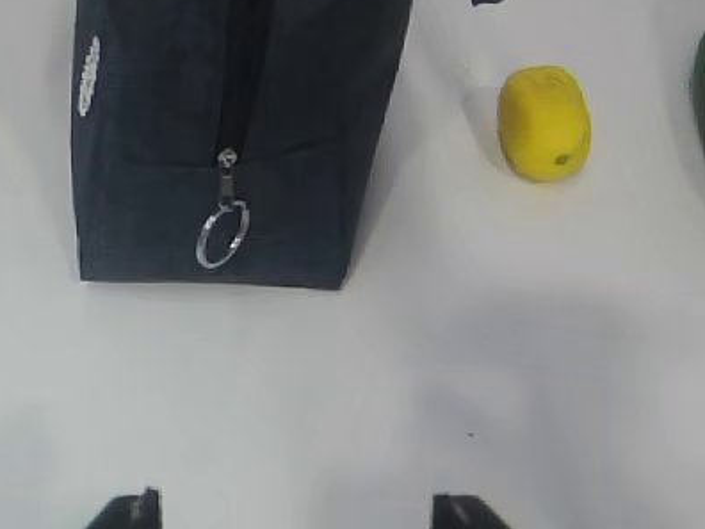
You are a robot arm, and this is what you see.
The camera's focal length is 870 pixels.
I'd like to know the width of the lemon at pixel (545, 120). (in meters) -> In reality, the lemon at pixel (545, 120) is 0.049 meters wide.
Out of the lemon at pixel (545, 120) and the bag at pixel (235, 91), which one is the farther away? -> Of the lemon at pixel (545, 120) and the bag at pixel (235, 91), the one farther from the camera is the lemon.
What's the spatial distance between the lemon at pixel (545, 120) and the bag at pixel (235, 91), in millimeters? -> The actual distance between the lemon at pixel (545, 120) and the bag at pixel (235, 91) is close to 218 millimeters.
